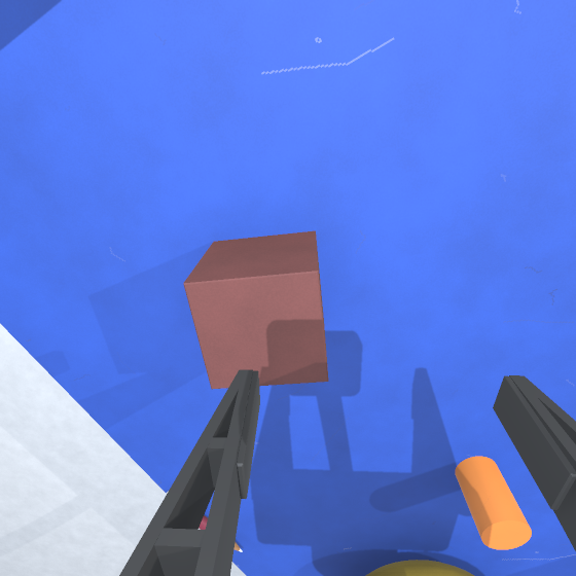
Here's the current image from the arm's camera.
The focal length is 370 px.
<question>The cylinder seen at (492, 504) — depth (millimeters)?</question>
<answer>227 mm</answer>
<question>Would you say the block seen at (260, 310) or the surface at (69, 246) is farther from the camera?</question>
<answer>the surface at (69, 246)</answer>
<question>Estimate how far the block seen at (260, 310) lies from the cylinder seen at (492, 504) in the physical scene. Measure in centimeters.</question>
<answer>19.8 cm</answer>
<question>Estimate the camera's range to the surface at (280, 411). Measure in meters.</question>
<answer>0.249 m</answer>
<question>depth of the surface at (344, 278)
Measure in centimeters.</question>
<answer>20.5 cm</answer>
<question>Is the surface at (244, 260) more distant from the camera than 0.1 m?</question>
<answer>yes</answer>
